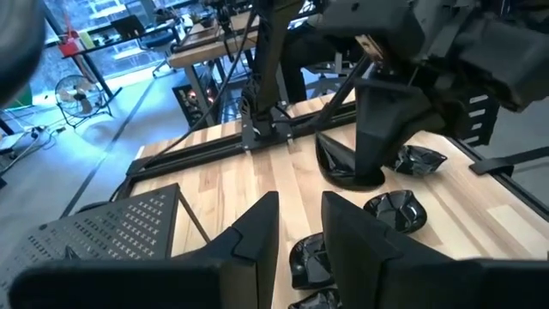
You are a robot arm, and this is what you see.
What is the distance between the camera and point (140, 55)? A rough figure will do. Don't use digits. fourteen feet
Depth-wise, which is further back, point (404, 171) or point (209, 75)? point (209, 75)
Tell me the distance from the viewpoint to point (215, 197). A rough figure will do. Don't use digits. two feet
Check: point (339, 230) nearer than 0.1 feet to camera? no
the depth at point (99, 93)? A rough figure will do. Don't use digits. thirteen feet
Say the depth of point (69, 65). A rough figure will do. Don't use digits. thirteen feet
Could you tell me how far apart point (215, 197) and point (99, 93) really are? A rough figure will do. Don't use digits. thirteen feet
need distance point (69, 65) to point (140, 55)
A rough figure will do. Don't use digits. three feet
